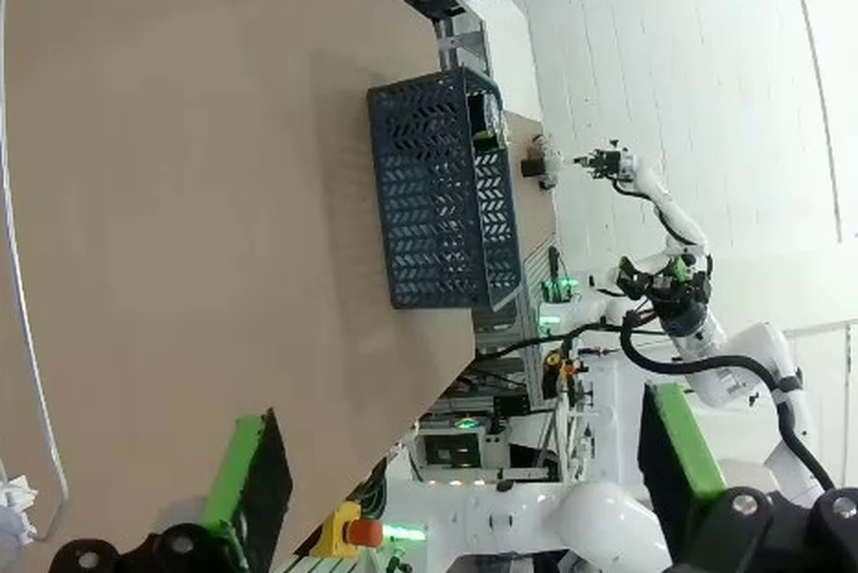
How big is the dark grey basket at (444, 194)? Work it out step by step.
Physical size ~ 27.0 cm
Edge pixels: (431, 75), (458, 306)
Size in the image = sqrt((458 - 431)**2 + (306 - 75)**2) = 233 px
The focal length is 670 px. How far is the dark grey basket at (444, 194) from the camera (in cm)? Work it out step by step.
Distance = focal length * physical size / size in the image = 670 * 27.0 / 233 = 77.6 cm
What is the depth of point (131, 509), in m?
0.354
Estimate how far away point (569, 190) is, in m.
4.093
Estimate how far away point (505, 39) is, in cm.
278.8
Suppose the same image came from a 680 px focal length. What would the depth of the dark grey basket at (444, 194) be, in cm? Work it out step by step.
Distance = focal length * physical size / size in the image = 680 * 27.0 / 233 = 78.8 cm
